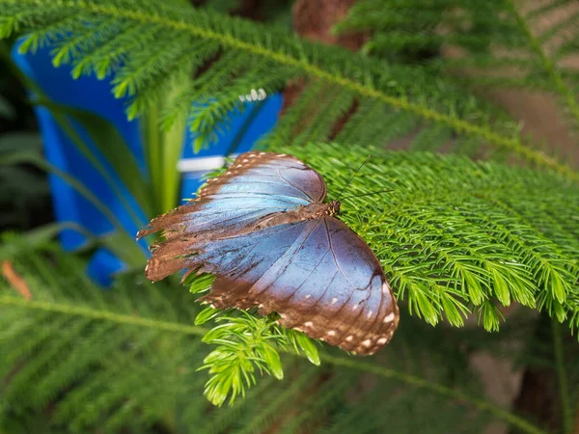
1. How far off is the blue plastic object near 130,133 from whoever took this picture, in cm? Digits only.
75.6
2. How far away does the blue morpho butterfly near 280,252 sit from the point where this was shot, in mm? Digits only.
341
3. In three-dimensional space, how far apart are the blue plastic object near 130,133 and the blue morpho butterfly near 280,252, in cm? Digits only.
45.1
